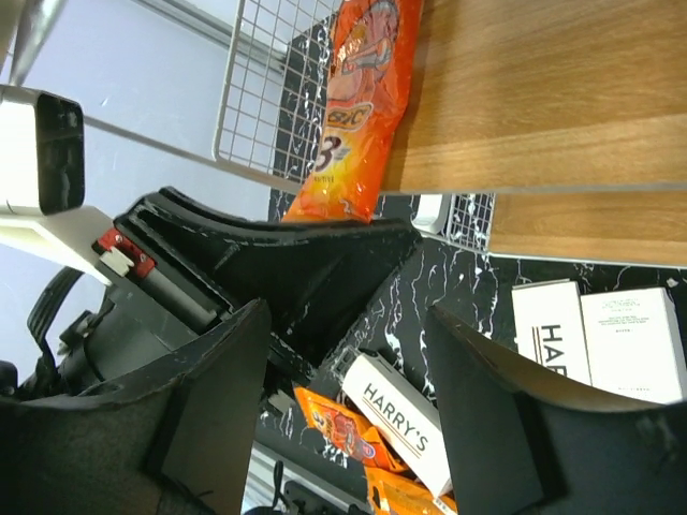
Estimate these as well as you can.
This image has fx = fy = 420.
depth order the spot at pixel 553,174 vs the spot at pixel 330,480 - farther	The spot at pixel 330,480.
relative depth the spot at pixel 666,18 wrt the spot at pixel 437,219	-33.6 cm.
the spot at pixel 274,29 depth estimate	75.6 cm.
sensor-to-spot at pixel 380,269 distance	18.6 cm.
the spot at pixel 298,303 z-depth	17.3 cm.
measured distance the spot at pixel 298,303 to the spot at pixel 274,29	73.8 cm.
